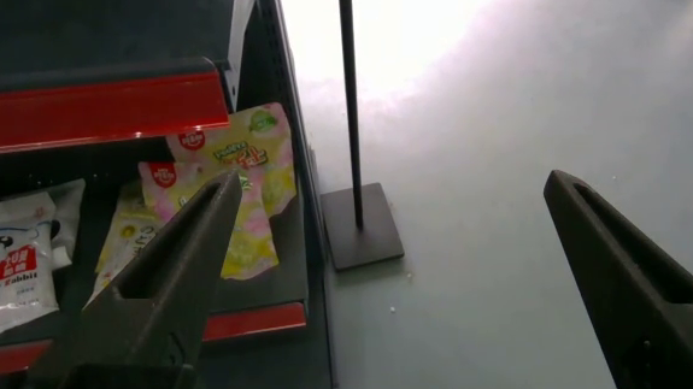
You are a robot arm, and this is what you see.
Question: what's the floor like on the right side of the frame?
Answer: It's a smooth, plain grey floor with a few small specks on it.

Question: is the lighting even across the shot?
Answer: No, there's a bright glare on the floor near the top while the shelves are quite dark.

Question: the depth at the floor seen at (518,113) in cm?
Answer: Around 140.4 cm.

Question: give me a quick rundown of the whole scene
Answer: A dark shelving unit with red front edges stands on the left, holding yellow-and-pink bags and white bags. Next to it, a thin black pole on a square base stands on a grey floor. Two dark gripper fingers reach in from the lower left and the right.

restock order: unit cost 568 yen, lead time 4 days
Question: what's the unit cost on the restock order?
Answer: 568 yen

